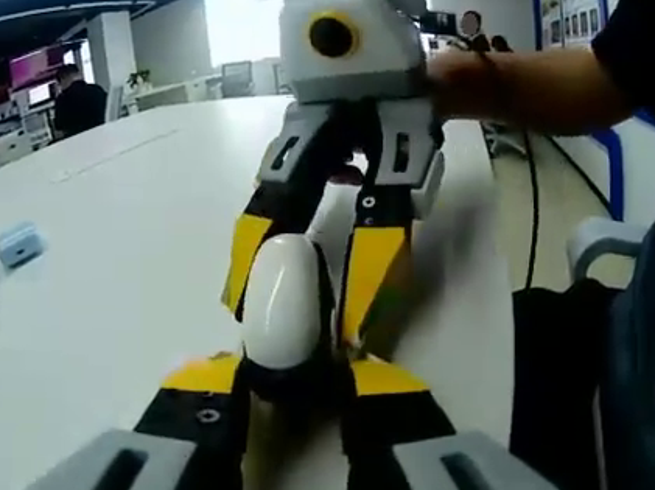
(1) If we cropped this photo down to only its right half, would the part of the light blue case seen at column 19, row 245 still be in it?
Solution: no
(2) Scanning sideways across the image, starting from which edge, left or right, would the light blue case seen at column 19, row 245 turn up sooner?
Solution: left
